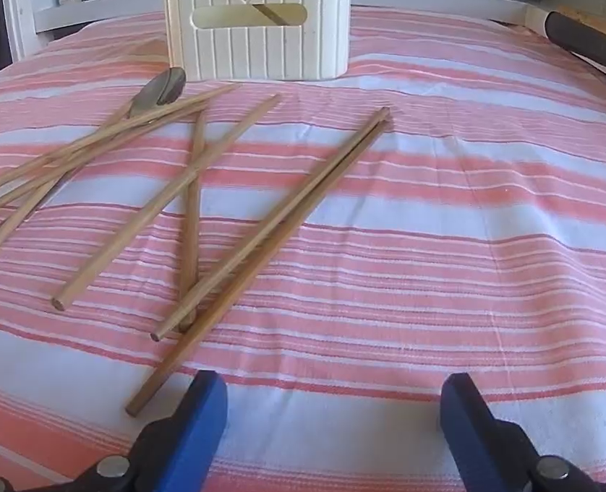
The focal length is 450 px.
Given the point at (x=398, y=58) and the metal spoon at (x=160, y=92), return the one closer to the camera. the metal spoon at (x=160, y=92)
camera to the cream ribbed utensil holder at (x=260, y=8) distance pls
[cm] 32.1 cm
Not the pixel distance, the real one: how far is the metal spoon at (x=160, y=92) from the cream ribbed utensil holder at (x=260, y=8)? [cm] 10.8 cm
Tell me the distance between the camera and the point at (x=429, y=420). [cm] 11.3 cm
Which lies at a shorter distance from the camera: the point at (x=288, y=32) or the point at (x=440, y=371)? the point at (x=440, y=371)
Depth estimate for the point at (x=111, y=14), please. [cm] 76.0 cm
